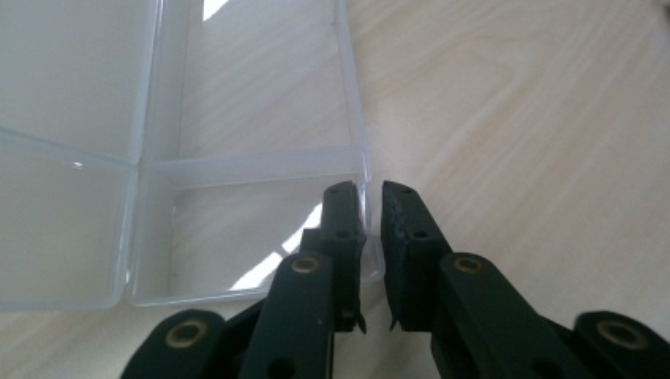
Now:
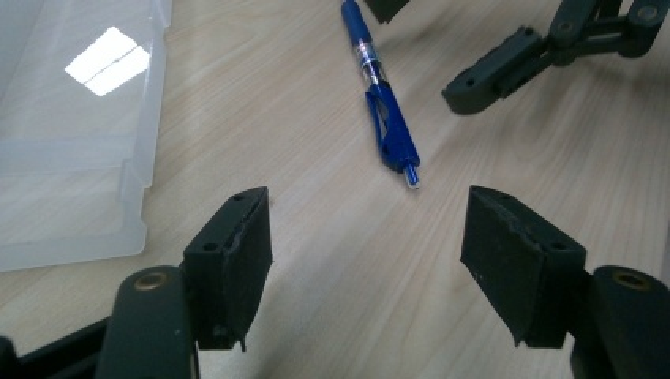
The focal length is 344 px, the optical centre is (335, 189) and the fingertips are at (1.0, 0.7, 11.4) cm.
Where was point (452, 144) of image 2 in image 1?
out of view
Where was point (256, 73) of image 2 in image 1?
[528, 141]
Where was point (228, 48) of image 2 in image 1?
[483, 96]
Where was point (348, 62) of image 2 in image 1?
[652, 125]
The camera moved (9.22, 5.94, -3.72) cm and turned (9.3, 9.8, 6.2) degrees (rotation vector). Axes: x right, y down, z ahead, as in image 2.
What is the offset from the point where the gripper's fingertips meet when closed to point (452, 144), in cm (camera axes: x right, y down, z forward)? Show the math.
In image 1: out of view, so can't triangulate
Depth by eye ≈ 17.2 cm
Right of the camera = (x - centre x) * depth / focal length = (452 - 335) * 17.2 / 344 = 5.8 cm
Down from the camera = (y - centre y) * depth / focal length = (144 - 189) * 17.2 / 344 = -2.2 cm
From the fingertips = (right, down, depth) - fingertips = (5.8, -2.2, 17.2) - (1.0, 0.7, 11.4) = (4.8, -2.9, 5.8) cm
Would closing now pinch that exact spot? no
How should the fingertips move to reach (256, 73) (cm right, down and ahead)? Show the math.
In image 1: (528, 141)
Lens distortion: small
Corrected for the turn = (528, 141) rotated by (-9.3, -9.8, -6.2) degrees = (452, 183)
Shift in x = 452 - 256 = 196 px
Pixels from centre = 452 - 335 = 117 px
Depth = (focal length * move right - pixels from centre * move ahead) / shift = (344 * 9.22 - 117 * (-3.72)) / 196 = (3171.68 - (-435.24)) / 196 = 3606.92 / 196 = 18.4 cm
Right of the camera = (x - centre x) * depth / focal length = (256 - 335) * 18.4 / 344 = -4.2 cm
Down from the camera = (y - centre y) * depth / focal length = (73 - 189) * 18.4 / 344 = -6.2 cm
From the fingertips = (right, down, depth) - fingertips = (-4.2, -6.2, 18.4) - (1.0, 0.7, 11.4) = (-5.2, -6.9, 7.0) cm
Would closing now pinch that exact spot? no
